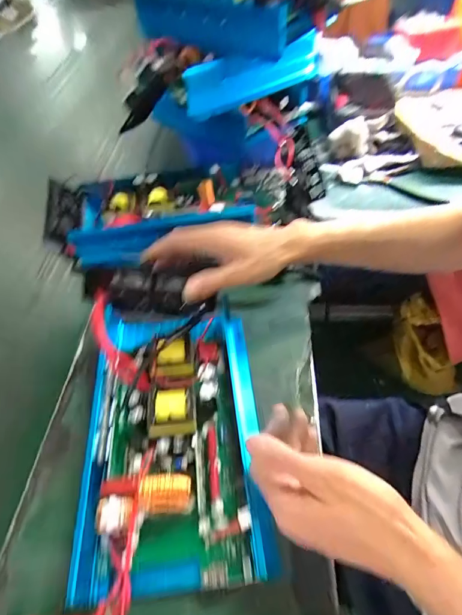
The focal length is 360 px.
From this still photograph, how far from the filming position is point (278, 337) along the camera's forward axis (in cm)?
44.5

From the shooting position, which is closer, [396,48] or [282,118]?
[282,118]

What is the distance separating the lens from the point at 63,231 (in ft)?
1.637

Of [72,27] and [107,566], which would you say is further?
[72,27]

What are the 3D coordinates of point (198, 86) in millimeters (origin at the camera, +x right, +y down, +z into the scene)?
(-44, -298, 477)

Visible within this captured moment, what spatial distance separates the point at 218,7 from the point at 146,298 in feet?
1.248

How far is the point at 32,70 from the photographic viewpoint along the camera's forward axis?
135.9 cm

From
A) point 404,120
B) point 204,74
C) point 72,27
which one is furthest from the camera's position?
point 72,27

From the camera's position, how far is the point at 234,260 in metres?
0.360

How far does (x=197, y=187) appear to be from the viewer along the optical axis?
0.537m

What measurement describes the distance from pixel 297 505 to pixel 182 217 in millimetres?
382

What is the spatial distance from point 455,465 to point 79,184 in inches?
24.15

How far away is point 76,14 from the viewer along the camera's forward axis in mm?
977

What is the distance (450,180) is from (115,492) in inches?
25.82

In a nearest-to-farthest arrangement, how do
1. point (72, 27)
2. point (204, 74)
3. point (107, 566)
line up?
point (107, 566), point (204, 74), point (72, 27)

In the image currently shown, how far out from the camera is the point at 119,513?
0.925 ft

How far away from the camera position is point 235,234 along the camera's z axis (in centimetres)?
37.6

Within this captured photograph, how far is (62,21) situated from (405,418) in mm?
1455

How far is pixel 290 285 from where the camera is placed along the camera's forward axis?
49.1cm

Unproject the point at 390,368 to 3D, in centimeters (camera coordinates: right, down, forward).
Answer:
(52.8, 20.4, 117.8)

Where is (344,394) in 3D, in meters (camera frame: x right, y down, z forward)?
(0.384, 0.297, 1.207)

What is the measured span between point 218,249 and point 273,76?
34.4cm
